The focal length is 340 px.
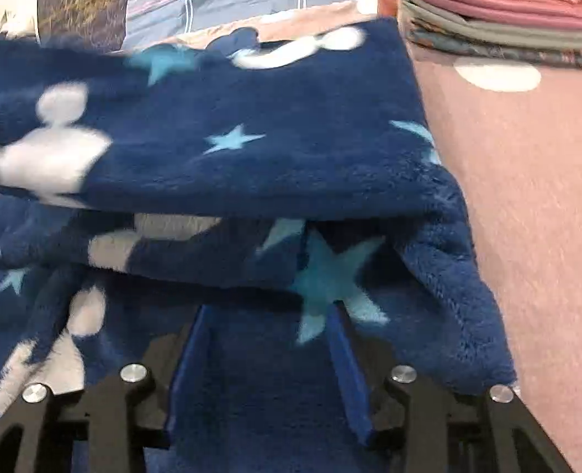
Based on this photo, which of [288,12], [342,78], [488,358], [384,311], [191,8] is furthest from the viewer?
[191,8]

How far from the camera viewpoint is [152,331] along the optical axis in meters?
0.13

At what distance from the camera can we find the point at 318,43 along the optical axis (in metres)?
0.18

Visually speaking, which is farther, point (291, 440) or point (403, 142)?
point (403, 142)

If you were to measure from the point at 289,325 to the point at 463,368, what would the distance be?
0.197 ft

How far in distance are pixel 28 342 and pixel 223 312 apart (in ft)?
0.35

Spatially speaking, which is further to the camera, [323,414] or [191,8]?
[191,8]

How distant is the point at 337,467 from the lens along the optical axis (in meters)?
0.08

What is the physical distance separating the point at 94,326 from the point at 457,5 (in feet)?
0.98

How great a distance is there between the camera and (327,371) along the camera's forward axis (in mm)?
102

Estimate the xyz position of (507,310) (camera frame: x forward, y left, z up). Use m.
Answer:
(0.101, -0.077, -0.027)

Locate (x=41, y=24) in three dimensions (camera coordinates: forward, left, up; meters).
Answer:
(0.826, 0.922, 0.796)

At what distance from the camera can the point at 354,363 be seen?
8.3 centimetres

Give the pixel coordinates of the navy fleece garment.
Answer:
(164, 131)

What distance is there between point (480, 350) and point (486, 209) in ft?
0.22

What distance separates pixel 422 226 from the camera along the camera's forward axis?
109 mm

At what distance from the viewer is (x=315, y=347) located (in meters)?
0.11

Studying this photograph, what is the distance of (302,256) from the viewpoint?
127 mm
